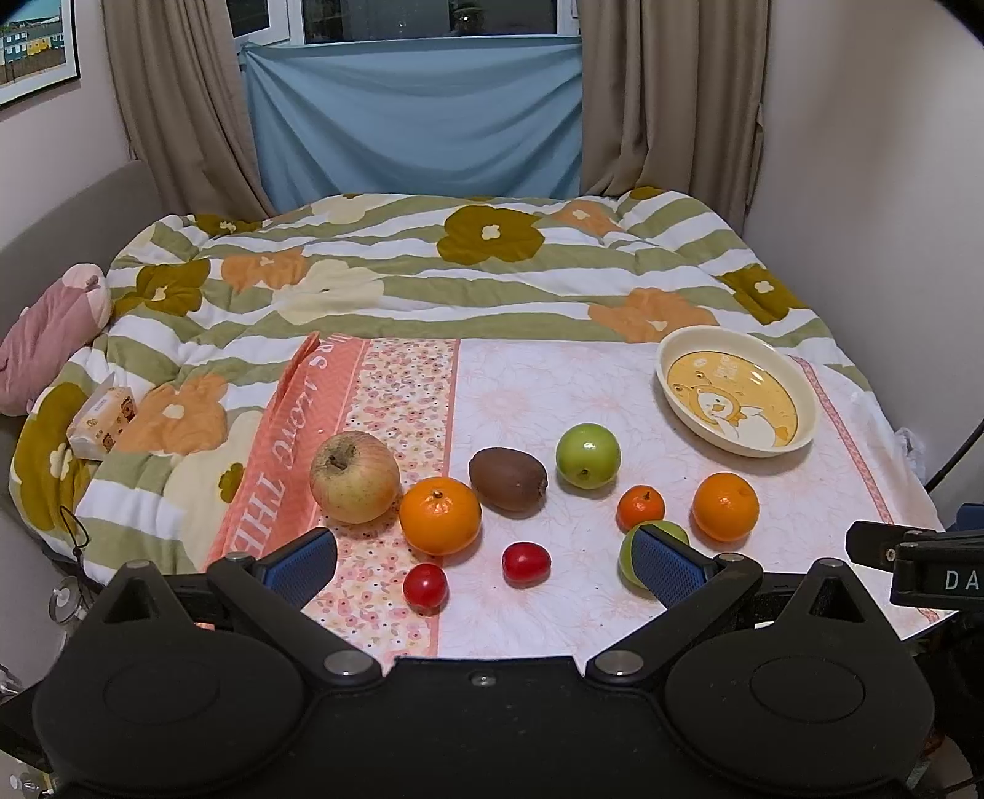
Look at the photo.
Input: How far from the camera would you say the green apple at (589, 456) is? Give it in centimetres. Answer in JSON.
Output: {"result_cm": 36.1}
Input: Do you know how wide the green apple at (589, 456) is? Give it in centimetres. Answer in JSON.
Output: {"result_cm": 5.3}
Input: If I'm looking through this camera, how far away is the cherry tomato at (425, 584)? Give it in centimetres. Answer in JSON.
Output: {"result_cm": 30.7}
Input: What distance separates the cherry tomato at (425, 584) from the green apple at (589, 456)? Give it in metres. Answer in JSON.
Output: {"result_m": 0.161}
